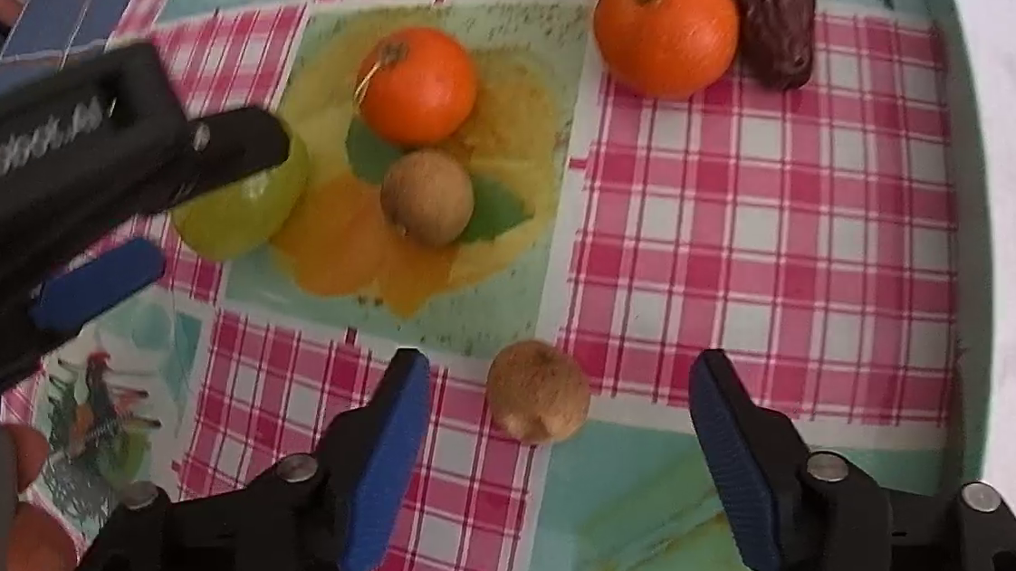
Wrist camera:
Q: Would cropping away the right half of this picture keep the oranges in view?
A: No
Q: If the oranges were shoved to the left across the picture, would it head toward the middle or the edge?
A: The middle
